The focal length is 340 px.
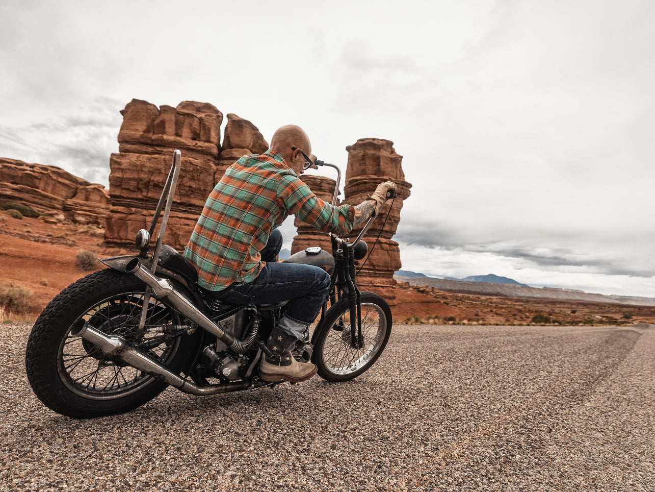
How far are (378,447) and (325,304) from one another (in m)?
1.19

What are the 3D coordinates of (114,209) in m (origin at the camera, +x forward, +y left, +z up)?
(25.65, 16.25, 2.79)

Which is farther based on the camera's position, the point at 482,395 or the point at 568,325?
the point at 568,325

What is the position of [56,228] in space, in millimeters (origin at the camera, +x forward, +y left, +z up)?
(36264, 29183, 1911)

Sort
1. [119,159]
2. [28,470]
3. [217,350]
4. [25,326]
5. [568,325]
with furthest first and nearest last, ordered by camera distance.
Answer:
[119,159] → [568,325] → [25,326] → [217,350] → [28,470]

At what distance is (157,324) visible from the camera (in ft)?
7.53

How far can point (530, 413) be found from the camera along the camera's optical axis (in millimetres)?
2877

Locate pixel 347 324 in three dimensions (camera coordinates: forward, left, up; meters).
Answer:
(3.58, -0.21, -0.83)

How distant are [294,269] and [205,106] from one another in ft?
97.5

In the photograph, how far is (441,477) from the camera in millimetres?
1844

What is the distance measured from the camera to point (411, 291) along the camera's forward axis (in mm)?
36882

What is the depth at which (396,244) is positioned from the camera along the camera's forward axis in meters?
30.4

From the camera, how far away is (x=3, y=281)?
1445cm

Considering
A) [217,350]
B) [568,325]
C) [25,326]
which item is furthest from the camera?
[568,325]

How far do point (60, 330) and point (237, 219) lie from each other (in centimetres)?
118

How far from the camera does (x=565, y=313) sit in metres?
56.6

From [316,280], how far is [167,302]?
107 cm

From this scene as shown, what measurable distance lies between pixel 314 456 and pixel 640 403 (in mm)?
3747

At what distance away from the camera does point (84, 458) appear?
173 cm

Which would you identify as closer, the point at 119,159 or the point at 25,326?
the point at 25,326

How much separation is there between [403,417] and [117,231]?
92.0ft

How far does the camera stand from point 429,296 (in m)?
37.0
